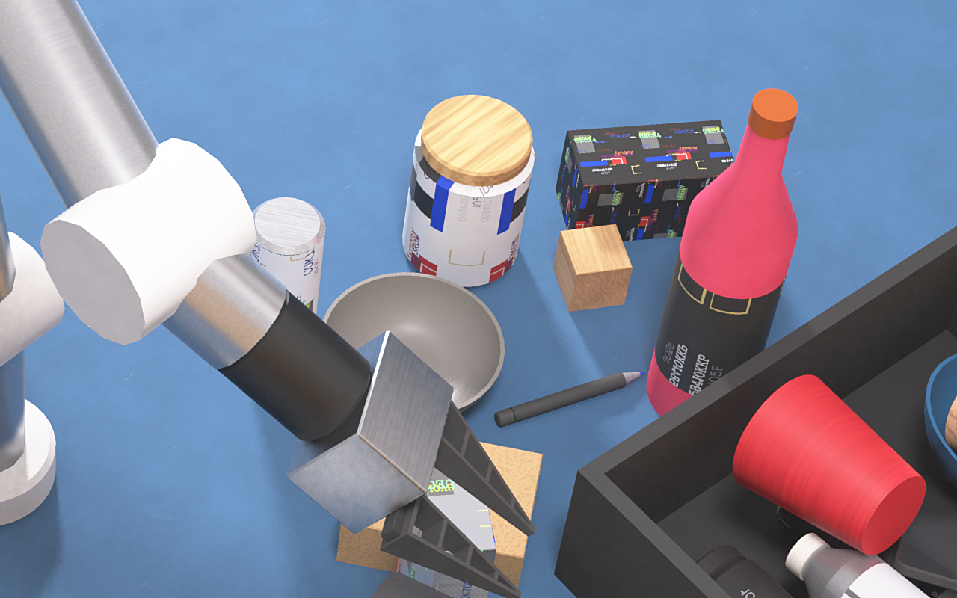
The straight-line distance between the spot at (791, 446) and the jar at (468, 190) is 1.0 ft.
The distance of the cup at (828, 467) from the cube at (592, 267) is about 1.0 ft.
In the real scene, the spot at (675, 234) and the bottle at (729, 262) are separated by 0.8 ft, point to point.
From the camera's viewpoint, the closer of the cup at (828, 467) and the spot at (197, 347) is the spot at (197, 347).
Along the camera's viewing axis, the spot at (791, 446) is 6.2 ft out.
